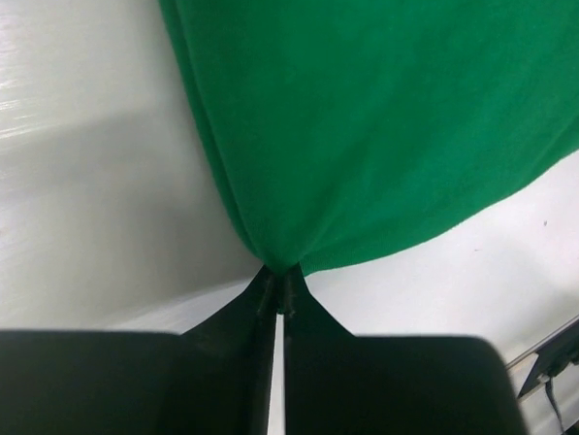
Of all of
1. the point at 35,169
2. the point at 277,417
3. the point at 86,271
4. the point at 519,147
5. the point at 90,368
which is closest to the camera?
the point at 90,368

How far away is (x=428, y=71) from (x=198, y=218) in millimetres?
98

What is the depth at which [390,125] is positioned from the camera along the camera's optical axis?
0.470ft

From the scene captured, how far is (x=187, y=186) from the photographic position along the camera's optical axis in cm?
11.8

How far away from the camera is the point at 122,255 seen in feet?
0.39

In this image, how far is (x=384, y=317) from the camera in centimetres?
21.4

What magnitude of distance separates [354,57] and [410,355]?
10.9 cm

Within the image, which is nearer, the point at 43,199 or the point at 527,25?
the point at 43,199

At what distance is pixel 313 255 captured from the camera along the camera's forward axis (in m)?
0.16

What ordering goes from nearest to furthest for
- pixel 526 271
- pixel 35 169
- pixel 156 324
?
1. pixel 35 169
2. pixel 156 324
3. pixel 526 271

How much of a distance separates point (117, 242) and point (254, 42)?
0.07 metres

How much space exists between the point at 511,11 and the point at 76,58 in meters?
0.15

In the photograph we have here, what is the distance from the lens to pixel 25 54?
8.5 cm

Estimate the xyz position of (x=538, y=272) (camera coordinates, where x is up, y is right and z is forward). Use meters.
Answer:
(-0.043, 0.194, 0.290)

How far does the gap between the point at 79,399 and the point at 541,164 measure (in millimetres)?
238

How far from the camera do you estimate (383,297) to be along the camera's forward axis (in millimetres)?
202

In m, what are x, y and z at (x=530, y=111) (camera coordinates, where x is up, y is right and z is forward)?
(0.050, 0.114, 0.177)

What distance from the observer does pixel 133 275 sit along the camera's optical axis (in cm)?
12.5

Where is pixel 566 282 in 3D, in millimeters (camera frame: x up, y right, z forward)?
(-58, 249, 333)

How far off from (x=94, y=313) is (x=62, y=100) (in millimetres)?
68

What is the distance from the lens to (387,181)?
0.15m
